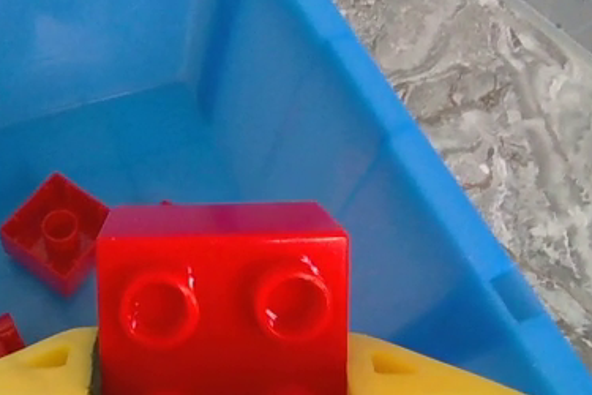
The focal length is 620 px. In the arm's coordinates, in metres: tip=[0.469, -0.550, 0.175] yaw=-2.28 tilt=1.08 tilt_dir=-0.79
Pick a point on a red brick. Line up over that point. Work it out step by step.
Red brick: pixel (223, 364)
Going straight down, the gripper lands at: (220, 370)
Offset right in the picture ≈ -0.002 m
Offset up in the picture ≈ -0.004 m
Picture right, in the arm's axes = (cos(yaw), sin(yaw)) = (cos(-2.28), sin(-2.28)) = (-0.651, -0.759)
Picture up, in the arm's axes = (-sin(yaw), cos(yaw)) = (0.759, -0.651)
Move = offset right × picture right + offset up × picture up = -0.002 × (-0.651, -0.759) + (-0.004) × (0.759, -0.651) = (-0.002, 0.004) m
New position = tip + move = (0.469, -0.550) + (-0.002, 0.004) = (0.467, -0.546) m
Length of the move = √((-0.002)² + 0.004²) = 0.004 m
Lined up before the move (within 0.02 m)? 0.004 < 0.02, so yes
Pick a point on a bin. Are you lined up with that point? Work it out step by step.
Bin: pixel (13, 26)
Going straight down, the gripper lands at: (220, 370)
Offset right in the picture ≈ -0.065 m
Offset up in the picture ≈ 0.140 m
Picture right, in the arm's axes = (cos(yaw), sin(yaw)) = (cos(-2.28), sin(-2.28)) = (-0.651, -0.759)
Picture up, in the arm's axes = (-sin(yaw), cos(yaw)) = (0.759, -0.651)
Move = offset right × picture right + offset up × picture up = -0.065 × (-0.651, -0.759) + 0.140 × (0.759, -0.651) = (0.149, -0.042) m
New position = tip + move = (0.469, -0.550) + (0.149, -0.042) = (0.618, -0.592) m
Length of the move = √(0.149² + (-0.042)²) = 0.155 m
Lined up (within 0.02 m)? 0.155 ≥ 0.02, so no
